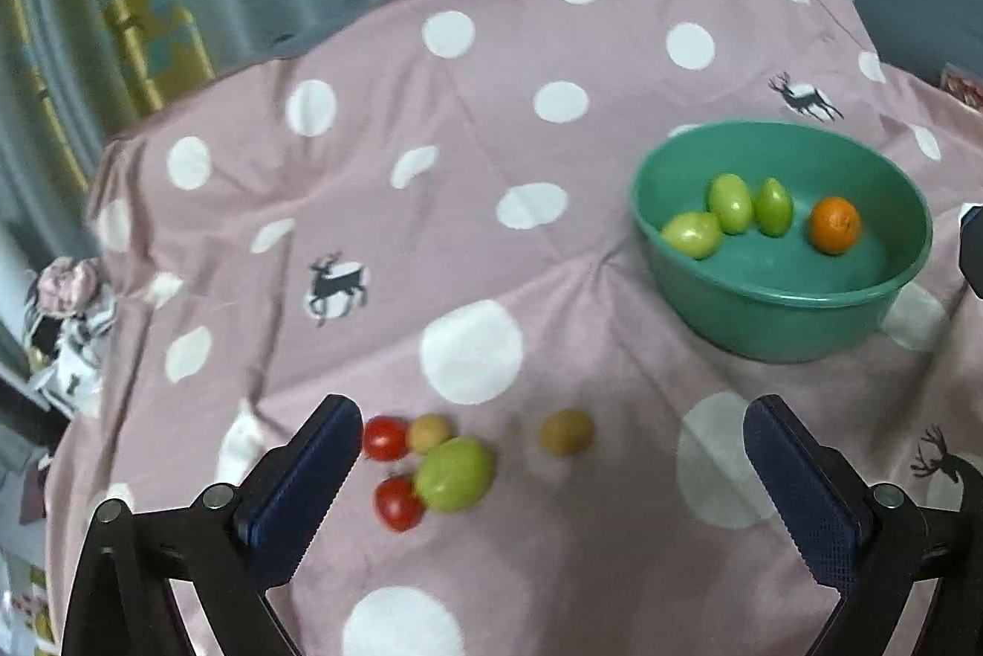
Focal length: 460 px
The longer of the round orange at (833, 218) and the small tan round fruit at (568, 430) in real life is the round orange.
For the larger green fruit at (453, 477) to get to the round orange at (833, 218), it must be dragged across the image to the right.
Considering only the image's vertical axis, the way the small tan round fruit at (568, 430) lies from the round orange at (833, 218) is down.
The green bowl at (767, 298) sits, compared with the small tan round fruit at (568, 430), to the right in the photo.
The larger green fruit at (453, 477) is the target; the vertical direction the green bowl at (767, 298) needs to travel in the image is down.
